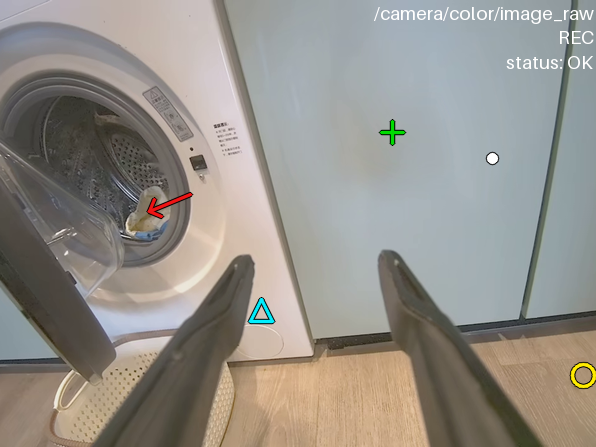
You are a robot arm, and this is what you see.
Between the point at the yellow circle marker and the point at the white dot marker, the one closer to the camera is the point at the white dot marker.
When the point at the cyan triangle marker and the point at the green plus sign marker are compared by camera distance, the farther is the point at the cyan triangle marker.
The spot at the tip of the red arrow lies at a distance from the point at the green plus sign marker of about 21 inches.
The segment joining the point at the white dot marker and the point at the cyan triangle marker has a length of 18 inches.
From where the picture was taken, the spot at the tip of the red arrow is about 27 inches away.
